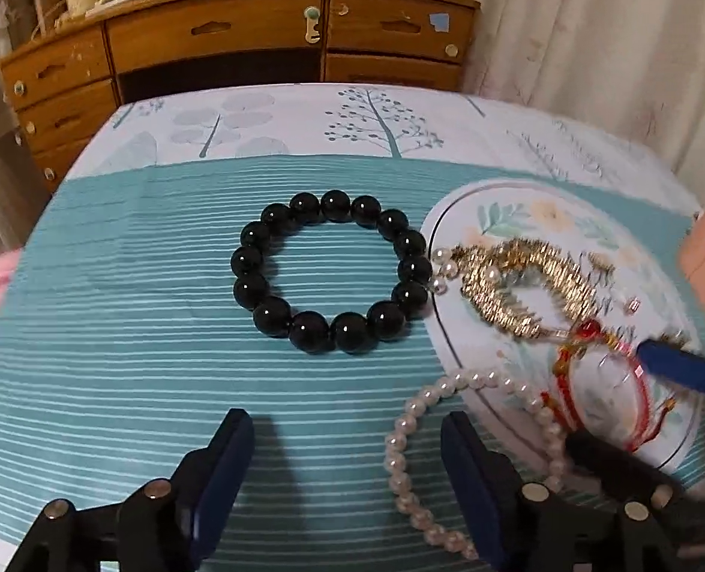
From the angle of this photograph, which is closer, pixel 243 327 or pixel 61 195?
pixel 243 327

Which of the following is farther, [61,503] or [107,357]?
[107,357]

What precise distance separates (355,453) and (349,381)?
28 mm

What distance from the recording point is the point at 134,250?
16.6 centimetres

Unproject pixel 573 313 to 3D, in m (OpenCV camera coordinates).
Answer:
(0.110, 0.011, 0.160)

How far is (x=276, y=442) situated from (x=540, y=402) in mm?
106

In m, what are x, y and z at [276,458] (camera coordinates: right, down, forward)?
(-0.026, 0.058, 0.114)

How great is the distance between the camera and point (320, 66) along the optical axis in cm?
75.0

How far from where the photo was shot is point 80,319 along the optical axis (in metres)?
0.138

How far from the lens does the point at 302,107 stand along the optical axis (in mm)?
271

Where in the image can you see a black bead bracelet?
(332, 273)

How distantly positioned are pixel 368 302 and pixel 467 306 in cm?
4.5

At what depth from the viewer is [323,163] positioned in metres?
0.220

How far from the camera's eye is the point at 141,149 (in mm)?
226

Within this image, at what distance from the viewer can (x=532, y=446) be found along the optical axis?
0.122 meters

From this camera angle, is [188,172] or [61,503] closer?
[61,503]

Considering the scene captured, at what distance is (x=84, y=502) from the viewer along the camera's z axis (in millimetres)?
91

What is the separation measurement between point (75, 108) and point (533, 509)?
1.069 metres

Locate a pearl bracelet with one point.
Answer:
[427, 459]
